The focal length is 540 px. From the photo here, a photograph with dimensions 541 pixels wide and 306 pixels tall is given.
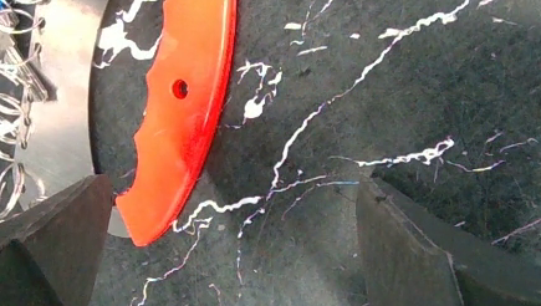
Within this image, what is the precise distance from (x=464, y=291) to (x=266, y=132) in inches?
3.92

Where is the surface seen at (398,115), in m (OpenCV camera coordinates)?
(0.035, -0.011, 0.149)

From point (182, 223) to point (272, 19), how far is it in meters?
0.08

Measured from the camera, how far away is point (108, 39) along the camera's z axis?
0.19 meters

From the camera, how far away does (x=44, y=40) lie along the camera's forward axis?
0.21m

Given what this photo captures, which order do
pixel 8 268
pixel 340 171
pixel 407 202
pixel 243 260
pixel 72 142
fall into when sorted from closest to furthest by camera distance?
1. pixel 8 268
2. pixel 407 202
3. pixel 340 171
4. pixel 243 260
5. pixel 72 142

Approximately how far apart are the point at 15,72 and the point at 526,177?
0.19 metres

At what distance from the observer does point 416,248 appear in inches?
3.82

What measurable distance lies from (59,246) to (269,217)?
7.5 cm

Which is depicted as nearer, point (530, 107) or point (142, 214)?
point (530, 107)

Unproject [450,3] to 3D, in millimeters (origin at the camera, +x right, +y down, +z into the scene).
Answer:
(47, -39, 139)

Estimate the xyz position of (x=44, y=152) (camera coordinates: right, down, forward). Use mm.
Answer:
(-92, 0, 216)

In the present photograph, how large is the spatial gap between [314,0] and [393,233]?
76 millimetres

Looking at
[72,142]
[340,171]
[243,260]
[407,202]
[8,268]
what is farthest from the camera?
[72,142]

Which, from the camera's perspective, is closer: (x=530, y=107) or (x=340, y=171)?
(x=530, y=107)

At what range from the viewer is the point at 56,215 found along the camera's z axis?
4.35 inches

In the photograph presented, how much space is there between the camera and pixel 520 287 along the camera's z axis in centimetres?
7.3

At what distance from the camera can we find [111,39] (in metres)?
0.19

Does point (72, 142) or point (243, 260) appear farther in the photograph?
point (72, 142)

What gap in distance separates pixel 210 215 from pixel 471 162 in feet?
0.28

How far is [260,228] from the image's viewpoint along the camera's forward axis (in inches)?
6.89

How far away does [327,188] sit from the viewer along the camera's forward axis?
0.533ft

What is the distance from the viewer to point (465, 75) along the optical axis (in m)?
0.14
